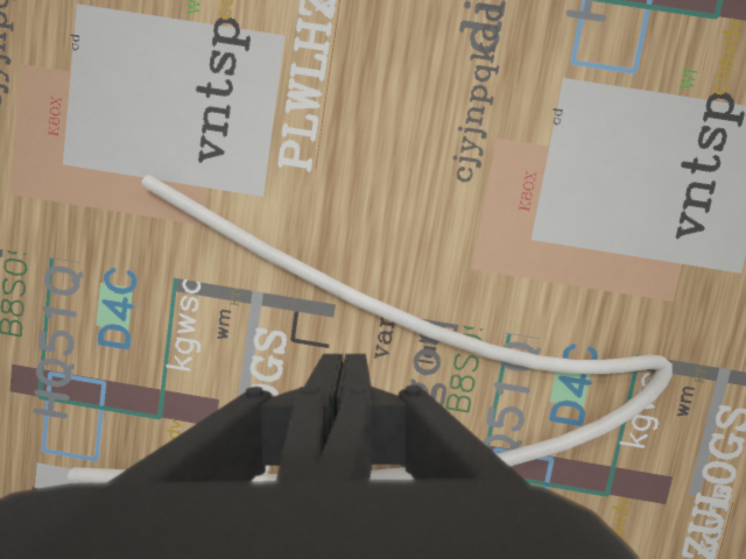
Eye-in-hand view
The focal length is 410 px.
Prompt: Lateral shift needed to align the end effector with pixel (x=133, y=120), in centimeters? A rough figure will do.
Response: left 9 centimeters

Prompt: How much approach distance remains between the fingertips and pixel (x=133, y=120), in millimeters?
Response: 34 millimeters

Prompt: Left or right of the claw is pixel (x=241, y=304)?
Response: left

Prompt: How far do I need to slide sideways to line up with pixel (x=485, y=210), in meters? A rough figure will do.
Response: right 0.06 meters

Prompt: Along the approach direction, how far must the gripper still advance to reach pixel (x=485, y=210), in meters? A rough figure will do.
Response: 0.03 meters

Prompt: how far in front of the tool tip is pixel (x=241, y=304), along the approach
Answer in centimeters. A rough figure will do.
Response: 3 centimeters

